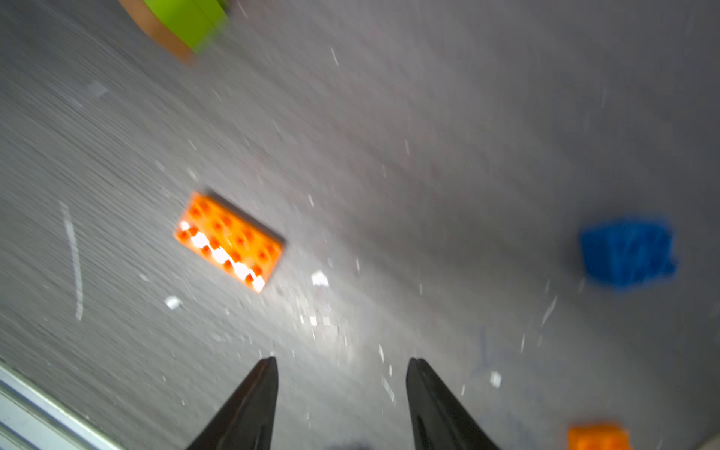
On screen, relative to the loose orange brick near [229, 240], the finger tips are lower.
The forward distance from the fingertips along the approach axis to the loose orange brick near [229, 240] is 3.0 in.
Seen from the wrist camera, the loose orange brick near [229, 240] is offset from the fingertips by 3.1 in to the left.
